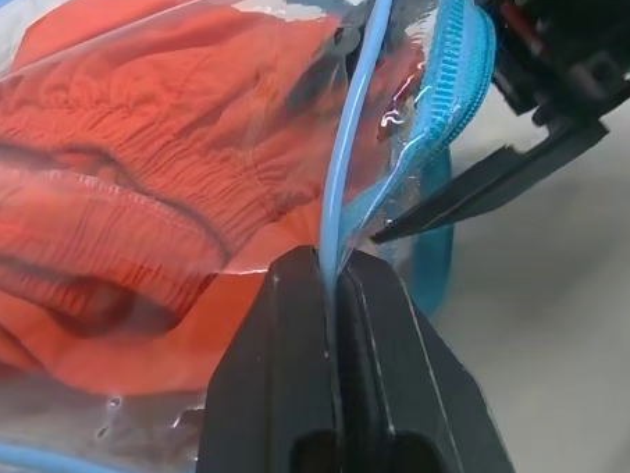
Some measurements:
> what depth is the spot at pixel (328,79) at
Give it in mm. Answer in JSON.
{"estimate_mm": 148}
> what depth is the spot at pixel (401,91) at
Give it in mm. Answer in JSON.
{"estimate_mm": 115}
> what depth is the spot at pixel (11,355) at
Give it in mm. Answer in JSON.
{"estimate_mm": 143}
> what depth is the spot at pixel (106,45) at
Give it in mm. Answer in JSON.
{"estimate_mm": 181}
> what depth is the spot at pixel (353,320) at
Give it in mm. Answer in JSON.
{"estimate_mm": 73}
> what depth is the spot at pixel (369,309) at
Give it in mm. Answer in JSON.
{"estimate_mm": 73}
